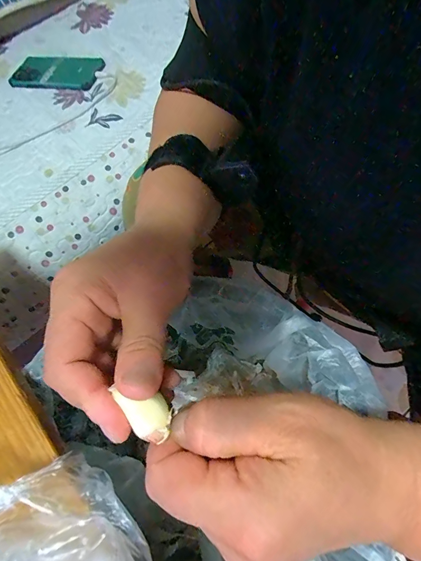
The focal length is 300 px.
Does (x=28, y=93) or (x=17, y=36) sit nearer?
(x=28, y=93)

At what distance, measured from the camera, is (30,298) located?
441mm

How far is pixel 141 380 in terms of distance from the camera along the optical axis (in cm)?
13.2

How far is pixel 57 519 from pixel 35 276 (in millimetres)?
356

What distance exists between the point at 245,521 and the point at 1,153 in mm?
545

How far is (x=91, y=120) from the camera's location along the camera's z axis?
466 millimetres

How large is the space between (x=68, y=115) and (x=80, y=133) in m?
0.049

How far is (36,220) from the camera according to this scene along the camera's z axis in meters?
0.417

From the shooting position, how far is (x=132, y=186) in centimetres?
35.7

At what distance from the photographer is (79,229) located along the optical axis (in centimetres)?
43.3

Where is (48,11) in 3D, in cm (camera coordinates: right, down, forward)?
(-31.2, -52.1, 59.1)

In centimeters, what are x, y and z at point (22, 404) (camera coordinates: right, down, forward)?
(-11.7, 7.8, 19.0)

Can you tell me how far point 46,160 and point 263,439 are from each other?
0.478 meters

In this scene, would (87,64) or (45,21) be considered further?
(45,21)

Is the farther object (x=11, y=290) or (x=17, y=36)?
(x=17, y=36)

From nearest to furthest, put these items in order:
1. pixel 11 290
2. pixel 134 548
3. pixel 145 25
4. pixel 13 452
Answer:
pixel 134 548
pixel 13 452
pixel 11 290
pixel 145 25

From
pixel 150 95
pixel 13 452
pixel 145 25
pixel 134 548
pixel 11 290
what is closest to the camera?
pixel 134 548

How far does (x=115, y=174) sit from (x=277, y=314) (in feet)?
1.128

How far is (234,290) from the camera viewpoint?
8.96 inches

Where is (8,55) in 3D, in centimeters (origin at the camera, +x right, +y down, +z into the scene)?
(-38.2, -42.6, 57.9)

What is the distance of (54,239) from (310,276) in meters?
0.346

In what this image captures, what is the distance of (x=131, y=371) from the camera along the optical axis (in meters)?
0.134

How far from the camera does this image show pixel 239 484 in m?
0.110
